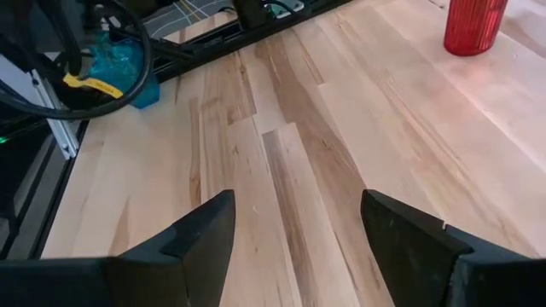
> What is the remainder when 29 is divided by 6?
The remainder is 5.
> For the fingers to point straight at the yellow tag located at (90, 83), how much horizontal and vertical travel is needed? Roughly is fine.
30 centimetres left / 1 centimetre up
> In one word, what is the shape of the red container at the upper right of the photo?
Cylindrical
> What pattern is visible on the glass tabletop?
The tabletop is wooden, showing wood grain.
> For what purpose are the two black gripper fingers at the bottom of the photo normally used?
Grasping and holding objects
